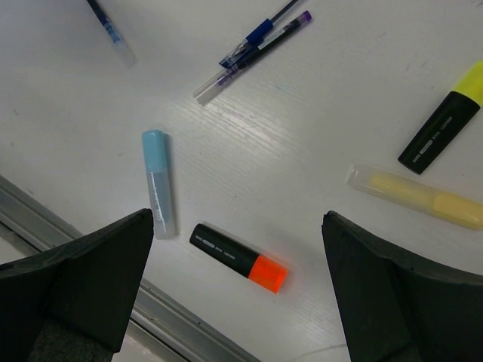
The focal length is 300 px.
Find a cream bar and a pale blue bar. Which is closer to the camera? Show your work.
Cream bar: at (415, 196), depth ≈ 26.1 cm
Pale blue bar: at (157, 181), depth ≈ 31.7 cm
Depths: 26.1 < 31.7
Closer to the camera: cream bar
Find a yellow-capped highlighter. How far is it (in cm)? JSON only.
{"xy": [441, 128], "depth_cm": 25.4}
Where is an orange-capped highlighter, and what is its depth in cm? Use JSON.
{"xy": [238, 258], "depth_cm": 29.6}
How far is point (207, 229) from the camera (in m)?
0.311
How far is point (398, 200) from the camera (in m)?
0.268
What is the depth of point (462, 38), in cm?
26.1
